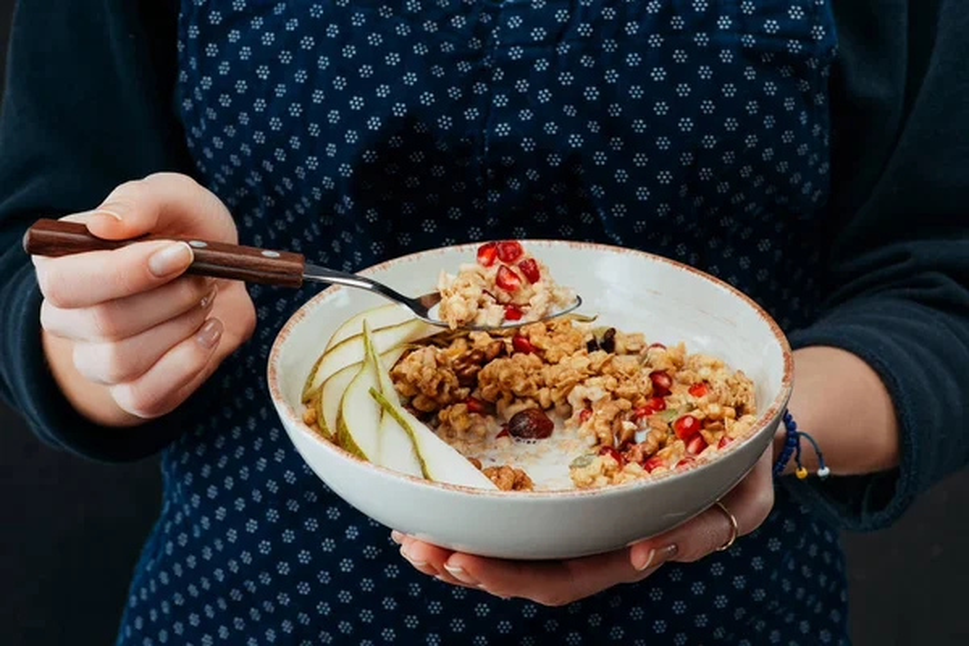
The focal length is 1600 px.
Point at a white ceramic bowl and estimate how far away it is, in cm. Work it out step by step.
Location: (549, 512)
Endpoints: (293, 440), (787, 372)
Span in pixels = sqrt((787 - 293)^2 + (440 - 372)^2) = 499 px
Physical span ≈ 17.5 cm
Distance = focal length * physical span / span in pixels = 1600 * 17.5 / 499 = 56.1 cm
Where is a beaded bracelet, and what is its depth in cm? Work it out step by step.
Location: (797, 451)
Endpoints: (784, 412), (821, 478)
Span in pixels = sqrt((821 - 784)^2 + (478 - 412)^2) = 76 px
Physical span ≈ 3.2 cm
Distance = focal length * physical span / span in pixels = 1600 * 3.2 / 76 = 67.4 cm
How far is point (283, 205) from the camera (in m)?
0.734
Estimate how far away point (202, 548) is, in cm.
75.8
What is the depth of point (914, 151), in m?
0.726
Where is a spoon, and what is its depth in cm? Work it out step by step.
Location: (243, 267)
Endpoints: (29, 228), (572, 310)
Span in pixels = sqrt((572 - 29)^2 + (310 - 228)^2) = 549 px
Physical span ≈ 20.1 cm
Distance = focal length * physical span / span in pixels = 1600 * 20.1 / 549 = 58.6 cm
